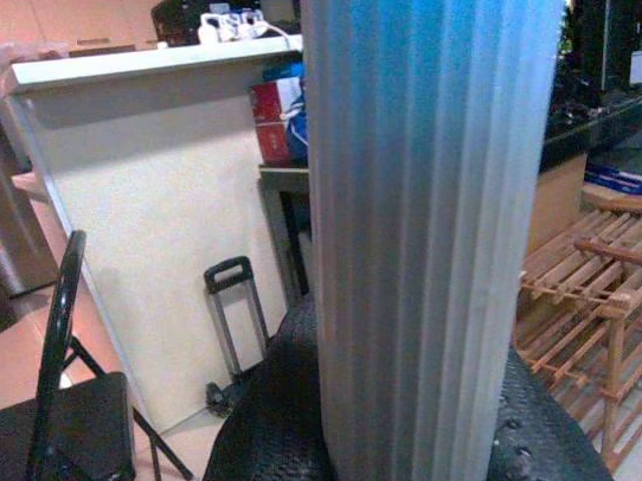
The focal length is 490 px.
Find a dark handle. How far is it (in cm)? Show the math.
Position in the image: (214, 284)
Edges: (206, 282), (250, 265)
Size in pixels = sqrt((250 - 206)^2 + (282 - 265)^2) = 47 px
Real size: about 13.8 cm
Distance = focal length * real size / size in pixels = 490 * 13.8 / 47 = 143.9 cm
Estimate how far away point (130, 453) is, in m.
0.83
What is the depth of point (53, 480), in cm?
73.7
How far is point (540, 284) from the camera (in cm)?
94.1
